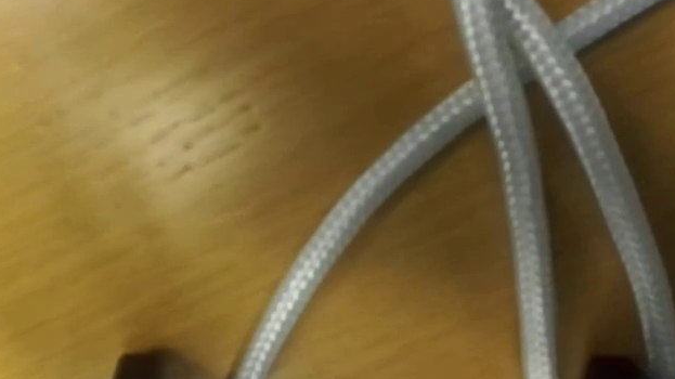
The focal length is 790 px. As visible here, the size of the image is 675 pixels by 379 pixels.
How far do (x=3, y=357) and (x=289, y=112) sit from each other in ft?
0.245

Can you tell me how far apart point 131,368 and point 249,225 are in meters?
0.035

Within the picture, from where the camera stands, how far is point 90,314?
0.150m

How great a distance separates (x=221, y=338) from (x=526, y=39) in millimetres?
78

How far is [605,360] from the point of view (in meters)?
0.161

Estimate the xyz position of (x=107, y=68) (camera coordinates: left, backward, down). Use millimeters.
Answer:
(41, -140, -22)

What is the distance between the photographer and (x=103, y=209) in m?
0.146

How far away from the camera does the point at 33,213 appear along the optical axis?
0.144 metres

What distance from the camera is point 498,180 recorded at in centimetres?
15.5

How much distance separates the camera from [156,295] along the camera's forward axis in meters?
0.150

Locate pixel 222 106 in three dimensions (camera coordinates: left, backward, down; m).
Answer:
(0.021, -0.144, -0.015)

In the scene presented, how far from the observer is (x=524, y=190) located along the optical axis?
15.2 cm

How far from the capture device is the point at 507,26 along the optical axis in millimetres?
147

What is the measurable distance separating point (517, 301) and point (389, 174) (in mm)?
37

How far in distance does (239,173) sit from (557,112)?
5.8 cm

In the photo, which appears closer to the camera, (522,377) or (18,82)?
(18,82)

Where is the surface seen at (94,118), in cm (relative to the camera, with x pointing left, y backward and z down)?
(4.4, -14.2, -1.3)

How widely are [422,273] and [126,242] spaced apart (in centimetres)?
5.7

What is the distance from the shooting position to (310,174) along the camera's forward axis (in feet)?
0.489
